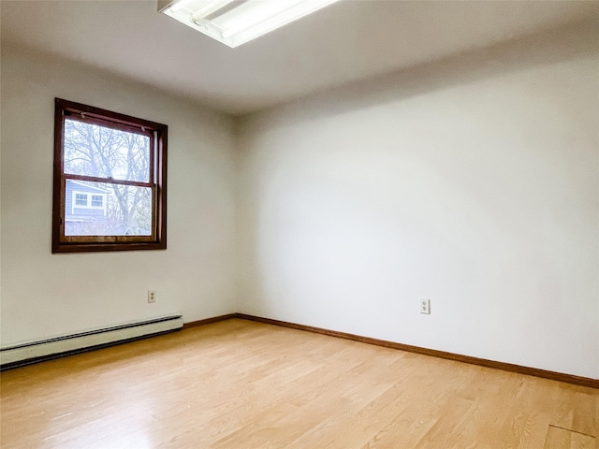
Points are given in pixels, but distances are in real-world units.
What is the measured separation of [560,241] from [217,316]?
336 cm

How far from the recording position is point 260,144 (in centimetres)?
432

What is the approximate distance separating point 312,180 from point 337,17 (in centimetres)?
169

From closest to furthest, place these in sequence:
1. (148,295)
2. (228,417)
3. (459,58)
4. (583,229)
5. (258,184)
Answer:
(228,417), (583,229), (459,58), (148,295), (258,184)

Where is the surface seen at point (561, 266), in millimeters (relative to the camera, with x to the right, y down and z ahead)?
(1771, 282, 2510)

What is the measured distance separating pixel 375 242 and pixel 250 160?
1.90 metres

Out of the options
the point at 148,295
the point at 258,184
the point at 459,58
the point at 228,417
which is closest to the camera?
the point at 228,417

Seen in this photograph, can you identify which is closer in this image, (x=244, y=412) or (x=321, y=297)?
(x=244, y=412)

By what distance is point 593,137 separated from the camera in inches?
95.3

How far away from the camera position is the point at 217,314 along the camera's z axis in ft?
14.0

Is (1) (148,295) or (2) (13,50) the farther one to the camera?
(1) (148,295)

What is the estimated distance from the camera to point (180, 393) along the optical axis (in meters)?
2.28

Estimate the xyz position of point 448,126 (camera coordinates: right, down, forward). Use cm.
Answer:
(120, -79, 298)

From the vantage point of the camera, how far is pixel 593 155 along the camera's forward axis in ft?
7.93

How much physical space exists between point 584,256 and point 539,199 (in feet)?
1.50

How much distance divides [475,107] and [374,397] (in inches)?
88.2

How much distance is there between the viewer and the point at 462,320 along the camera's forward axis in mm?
2885

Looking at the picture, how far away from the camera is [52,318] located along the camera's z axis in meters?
2.96

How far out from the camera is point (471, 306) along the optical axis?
285 centimetres

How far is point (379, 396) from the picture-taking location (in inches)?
88.1

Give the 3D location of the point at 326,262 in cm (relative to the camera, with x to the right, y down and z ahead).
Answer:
(27, 38, 371)

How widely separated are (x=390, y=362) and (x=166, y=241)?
7.94 feet

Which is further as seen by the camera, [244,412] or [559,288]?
[559,288]
